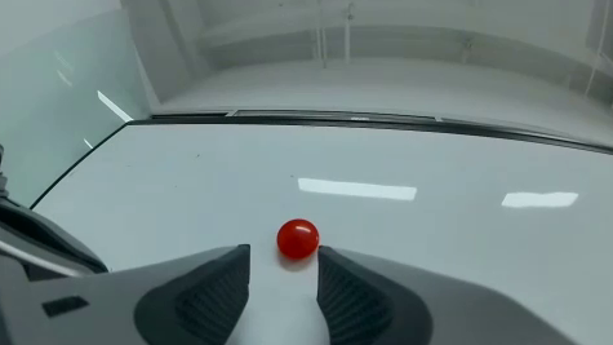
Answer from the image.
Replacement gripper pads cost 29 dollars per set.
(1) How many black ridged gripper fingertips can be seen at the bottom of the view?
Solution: Two fingertips.
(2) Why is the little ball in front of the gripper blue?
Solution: It's actually red.
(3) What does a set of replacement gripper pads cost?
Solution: A set of replacement gripper pads costs 29 dollars.
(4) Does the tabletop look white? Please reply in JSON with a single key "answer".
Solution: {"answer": "yes"}
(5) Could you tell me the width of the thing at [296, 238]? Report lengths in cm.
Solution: 2.9
